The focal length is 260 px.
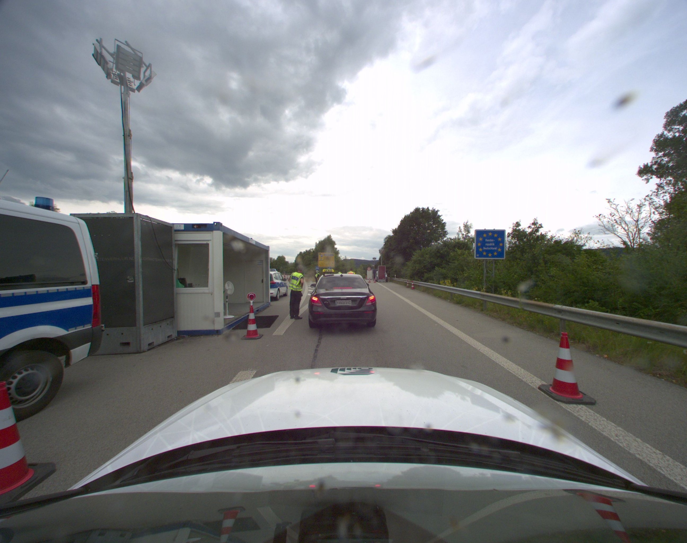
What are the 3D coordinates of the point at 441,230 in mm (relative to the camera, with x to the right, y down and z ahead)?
(15095, -6282, 41407)

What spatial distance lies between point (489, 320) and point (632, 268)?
364 cm

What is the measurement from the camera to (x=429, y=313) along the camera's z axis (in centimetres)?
920

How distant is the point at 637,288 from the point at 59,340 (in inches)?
447

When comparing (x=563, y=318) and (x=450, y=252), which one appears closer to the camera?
(x=563, y=318)

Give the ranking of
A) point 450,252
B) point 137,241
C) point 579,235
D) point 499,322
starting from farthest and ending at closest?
point 450,252 → point 579,235 → point 499,322 → point 137,241

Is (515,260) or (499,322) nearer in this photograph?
(499,322)

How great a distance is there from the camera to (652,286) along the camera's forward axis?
634 centimetres

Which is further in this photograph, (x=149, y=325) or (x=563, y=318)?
(x=563, y=318)

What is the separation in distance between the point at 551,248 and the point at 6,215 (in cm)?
1607

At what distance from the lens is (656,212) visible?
755cm

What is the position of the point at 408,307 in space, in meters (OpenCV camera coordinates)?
(2.55, 1.57, 10.90)

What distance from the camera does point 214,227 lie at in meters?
6.45

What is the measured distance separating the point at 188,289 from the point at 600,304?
11.9m

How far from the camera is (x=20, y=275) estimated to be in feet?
9.03

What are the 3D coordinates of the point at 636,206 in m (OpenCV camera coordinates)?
(10.68, -2.33, 9.53)

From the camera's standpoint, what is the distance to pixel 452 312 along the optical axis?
954 cm

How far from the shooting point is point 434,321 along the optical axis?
304 inches

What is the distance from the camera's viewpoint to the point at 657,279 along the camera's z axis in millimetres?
6115

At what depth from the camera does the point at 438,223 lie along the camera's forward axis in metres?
41.4

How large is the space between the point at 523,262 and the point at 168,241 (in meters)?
14.9

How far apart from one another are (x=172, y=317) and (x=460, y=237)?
29.4m

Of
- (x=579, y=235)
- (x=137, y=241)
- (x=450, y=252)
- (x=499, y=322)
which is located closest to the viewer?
(x=137, y=241)
